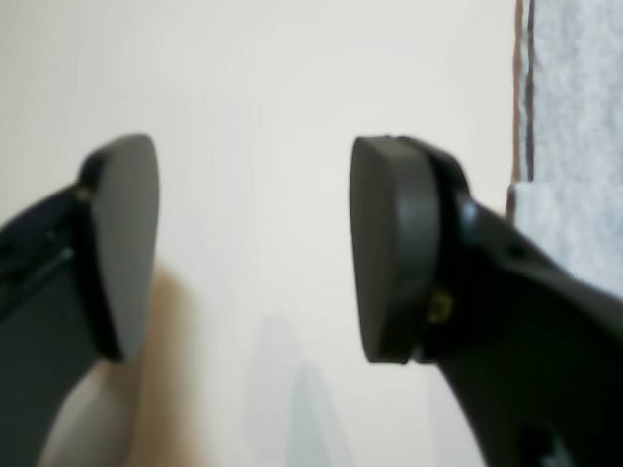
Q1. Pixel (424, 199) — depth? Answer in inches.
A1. 3.4

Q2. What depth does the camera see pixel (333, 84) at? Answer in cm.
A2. 22.3

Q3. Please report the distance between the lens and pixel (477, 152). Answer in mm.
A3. 199

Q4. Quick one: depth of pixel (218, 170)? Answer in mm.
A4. 223

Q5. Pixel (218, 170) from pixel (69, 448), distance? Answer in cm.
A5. 12.2

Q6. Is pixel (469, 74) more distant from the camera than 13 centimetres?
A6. yes

